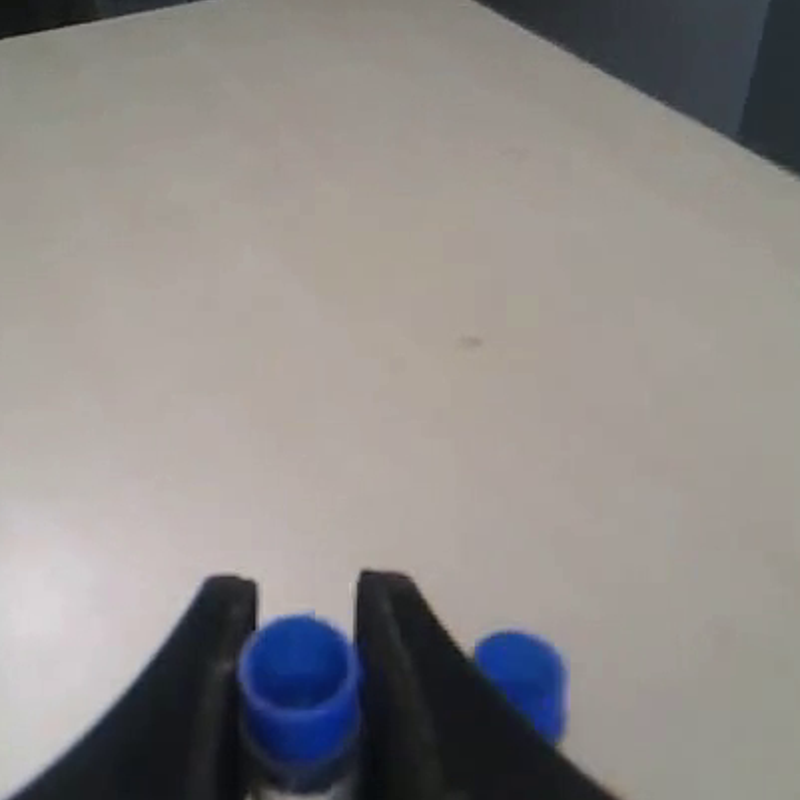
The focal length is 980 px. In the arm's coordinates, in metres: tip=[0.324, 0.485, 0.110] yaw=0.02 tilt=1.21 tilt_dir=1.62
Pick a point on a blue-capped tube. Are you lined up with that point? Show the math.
Blue-capped tube: pixel (294, 677)
Where the gripper would land if it went straight down: below the image
Gap right in the image ≈ 0.000 m
Gap up in the image ≈ -0.015 m (measured in the arm's xy plane; from this camera angle, the point appears above the landing spot)
Image right, in the arm's axes = (cos(yaw), sin(yaw)) = (cos(0.02), sin(0.02)) = (1.000, 0.020)
Image up, in the arm's axes = (-sin(yaw), cos(yaw)) = (-0.020, 1.000)
Move = gap right · image right + gap up · image up = 0.000 · (1.000, 0.020) + (-0.015) · (-0.020, 1.000) = (0.000, -0.015) m
New position = tip + move = (0.324, 0.485) + (0.000, -0.015) = (0.324, 0.470) m
Distance to move = √(0.000² + (-0.015)²) = 0.015 m
Lined up (within 0.02 m)? 0.015 < 0.02, so yes
